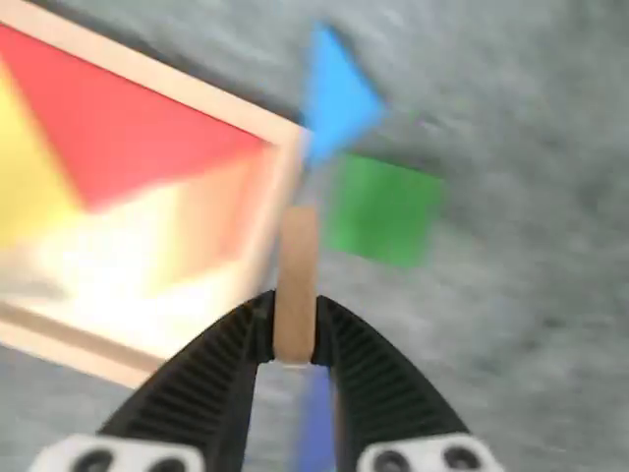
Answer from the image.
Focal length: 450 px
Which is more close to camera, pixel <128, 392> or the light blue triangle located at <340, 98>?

light blue triangle located at <340, 98>

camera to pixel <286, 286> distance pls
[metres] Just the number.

0.113

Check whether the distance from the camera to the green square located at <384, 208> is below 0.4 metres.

yes

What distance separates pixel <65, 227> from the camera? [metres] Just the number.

0.167

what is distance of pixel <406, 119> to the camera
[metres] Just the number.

0.158

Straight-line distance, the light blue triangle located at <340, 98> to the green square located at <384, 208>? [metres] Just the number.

0.041

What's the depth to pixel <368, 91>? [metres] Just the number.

0.147

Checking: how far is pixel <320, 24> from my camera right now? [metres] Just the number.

0.149

